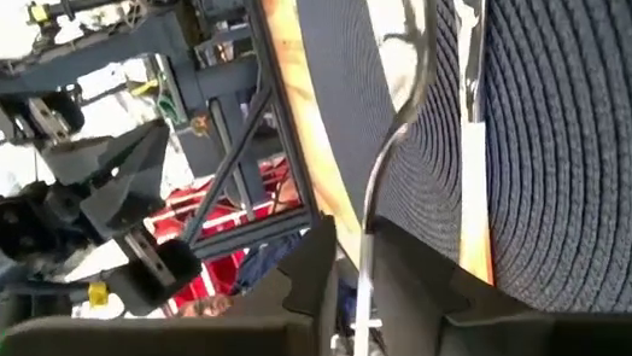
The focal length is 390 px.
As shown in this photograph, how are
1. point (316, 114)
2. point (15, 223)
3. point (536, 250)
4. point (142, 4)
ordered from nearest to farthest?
1. point (536, 250)
2. point (15, 223)
3. point (316, 114)
4. point (142, 4)

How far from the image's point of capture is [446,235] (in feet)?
0.678

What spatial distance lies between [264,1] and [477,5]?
43.9 centimetres

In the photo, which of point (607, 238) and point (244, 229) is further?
point (244, 229)

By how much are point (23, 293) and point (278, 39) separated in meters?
0.393

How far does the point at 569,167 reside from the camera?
11.2 centimetres

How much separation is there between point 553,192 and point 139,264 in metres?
0.271

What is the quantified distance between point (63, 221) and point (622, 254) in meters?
0.308

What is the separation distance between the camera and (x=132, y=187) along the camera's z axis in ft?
0.897

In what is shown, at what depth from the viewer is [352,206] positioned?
0.405m

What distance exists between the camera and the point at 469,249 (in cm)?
17.7

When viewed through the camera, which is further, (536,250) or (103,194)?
(103,194)

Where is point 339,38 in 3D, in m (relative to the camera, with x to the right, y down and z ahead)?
(0.017, -0.100, 0.278)

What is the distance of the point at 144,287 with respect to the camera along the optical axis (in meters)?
0.280

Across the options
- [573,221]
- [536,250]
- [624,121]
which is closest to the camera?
[624,121]

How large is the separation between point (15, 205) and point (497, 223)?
11.56 inches

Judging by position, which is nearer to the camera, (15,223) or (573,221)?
(573,221)

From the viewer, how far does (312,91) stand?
1.382ft

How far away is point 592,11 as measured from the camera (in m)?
0.092

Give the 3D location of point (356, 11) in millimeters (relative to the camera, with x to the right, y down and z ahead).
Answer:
(24, -100, 232)

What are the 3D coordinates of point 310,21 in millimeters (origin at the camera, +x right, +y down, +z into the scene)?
(-5, -137, 340)

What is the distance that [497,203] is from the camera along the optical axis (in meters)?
0.153

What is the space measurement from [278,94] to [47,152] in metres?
0.373
